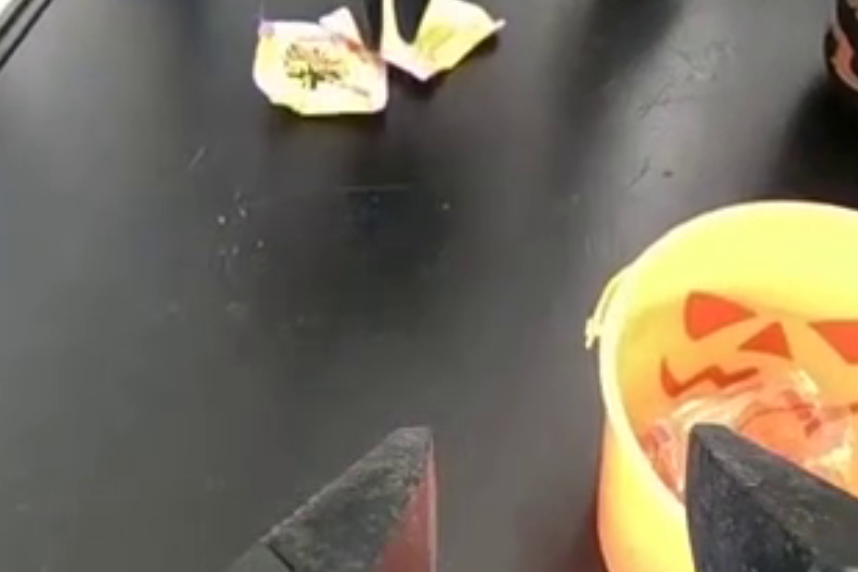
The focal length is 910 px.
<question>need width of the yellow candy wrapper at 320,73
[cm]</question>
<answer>7.2 centimeters.</answer>
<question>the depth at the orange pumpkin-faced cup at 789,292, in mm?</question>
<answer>334 millimeters.</answer>
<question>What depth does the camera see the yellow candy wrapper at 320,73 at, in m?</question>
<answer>0.498 meters.</answer>
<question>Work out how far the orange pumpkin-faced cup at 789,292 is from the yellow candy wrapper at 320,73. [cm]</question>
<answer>28.9 centimeters.</answer>
